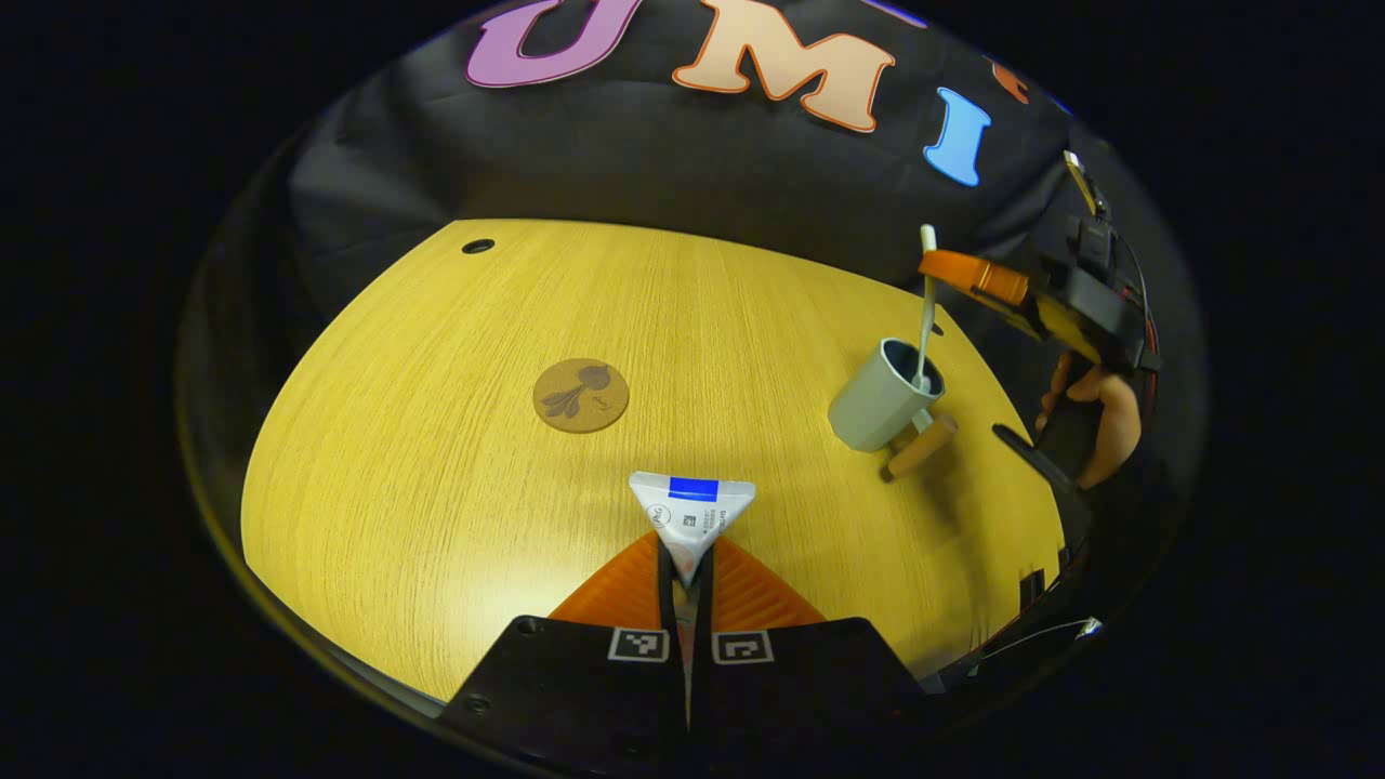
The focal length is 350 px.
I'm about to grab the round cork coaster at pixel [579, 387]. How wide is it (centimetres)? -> 8.7 centimeters
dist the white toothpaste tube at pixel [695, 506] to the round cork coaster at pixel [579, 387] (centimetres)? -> 21.2 centimeters
